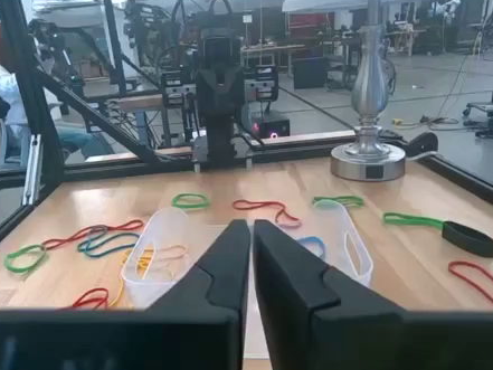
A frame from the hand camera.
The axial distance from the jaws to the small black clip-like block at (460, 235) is 26.7 centimeters.
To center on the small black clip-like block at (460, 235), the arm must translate right.
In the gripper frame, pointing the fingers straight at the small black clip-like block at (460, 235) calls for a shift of 26.8 centimeters to the right and 14.1 centimeters down.
